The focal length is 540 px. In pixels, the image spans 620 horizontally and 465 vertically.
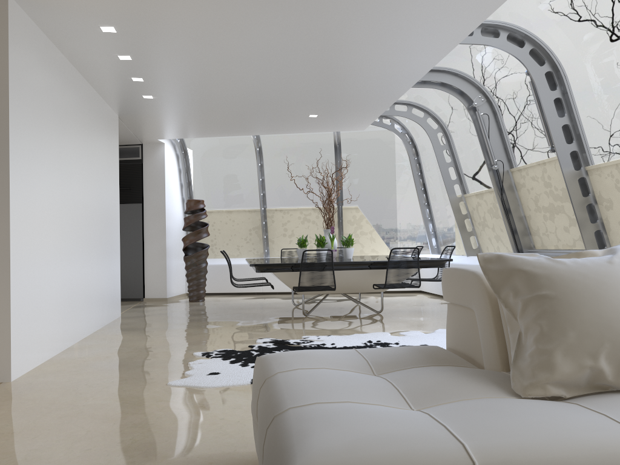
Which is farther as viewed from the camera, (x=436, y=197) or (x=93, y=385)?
(x=436, y=197)

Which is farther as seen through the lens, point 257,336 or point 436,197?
point 436,197

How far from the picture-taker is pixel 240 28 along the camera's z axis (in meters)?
4.78

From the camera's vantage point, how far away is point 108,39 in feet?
16.3

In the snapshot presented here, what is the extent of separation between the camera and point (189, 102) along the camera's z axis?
23.4 ft

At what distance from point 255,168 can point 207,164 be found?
97 cm

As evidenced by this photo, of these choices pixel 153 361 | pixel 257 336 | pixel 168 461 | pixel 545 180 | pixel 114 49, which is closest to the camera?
pixel 168 461

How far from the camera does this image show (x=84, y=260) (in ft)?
19.5

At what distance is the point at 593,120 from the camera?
216 inches

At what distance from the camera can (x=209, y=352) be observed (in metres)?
4.86

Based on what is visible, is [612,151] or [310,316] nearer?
[612,151]

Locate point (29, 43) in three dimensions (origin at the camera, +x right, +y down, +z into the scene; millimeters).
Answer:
(-2318, -1558, 4436)

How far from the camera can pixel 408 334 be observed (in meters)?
5.60

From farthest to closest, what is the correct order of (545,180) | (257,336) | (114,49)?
(545,180) → (257,336) → (114,49)

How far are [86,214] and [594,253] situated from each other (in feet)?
17.9

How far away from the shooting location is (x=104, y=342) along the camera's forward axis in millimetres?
5575

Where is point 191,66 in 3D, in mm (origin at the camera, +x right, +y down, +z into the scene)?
(-1265, -1776, 5737)

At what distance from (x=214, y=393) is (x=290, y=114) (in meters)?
5.25

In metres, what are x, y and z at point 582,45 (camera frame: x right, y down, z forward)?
(2.67, -1.84, 5.26)

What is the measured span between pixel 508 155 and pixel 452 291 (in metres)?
5.30

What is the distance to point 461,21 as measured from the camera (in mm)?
4723

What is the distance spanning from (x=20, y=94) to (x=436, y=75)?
4964 millimetres

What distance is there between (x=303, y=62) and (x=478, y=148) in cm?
347
